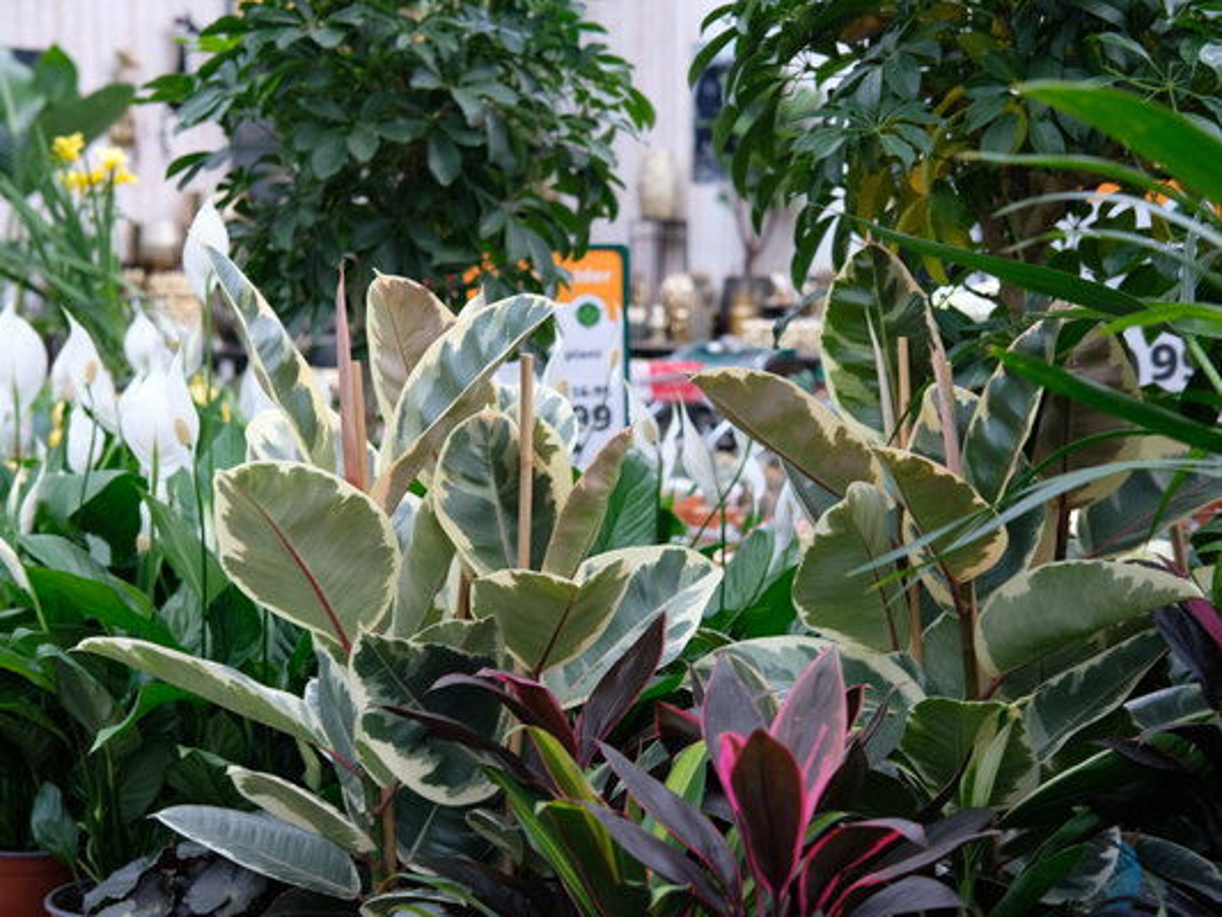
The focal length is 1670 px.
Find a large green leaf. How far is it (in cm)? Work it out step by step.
Position in the image: (216, 686)
Endpoints: (90, 638), (322, 727)
Size in pixels = sqrt((322 - 90)**2 + (727 - 638)**2) = 248 px
True size ~ 19.2 cm
Distance from the camera = focal length * true size / size in pixels = 1670 * 19.2 / 248 = 129.3 cm
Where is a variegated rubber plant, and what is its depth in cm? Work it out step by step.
Position in the image: (409, 581)
Endpoints: (335, 897), (482, 301)
Size in pixels = sqrt((482 - 335)**2 + (897 - 301)**2) = 614 px
True size ~ 48.1 cm
Distance from the camera = focal length * true size / size in pixels = 1670 * 48.1 / 614 = 130.8 cm
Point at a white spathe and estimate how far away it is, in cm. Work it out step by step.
Position in the image: (161, 420)
Endpoints: (159, 367), (161, 480)
Size in pixels = sqrt((161 - 159)**2 + (480 - 367)**2) = 113 px
True size ~ 10.4 cm
Distance from the camera = focal length * true size / size in pixels = 1670 * 10.4 / 113 = 153.7 cm
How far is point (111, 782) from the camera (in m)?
1.492
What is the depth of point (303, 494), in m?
1.232
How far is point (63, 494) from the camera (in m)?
1.737
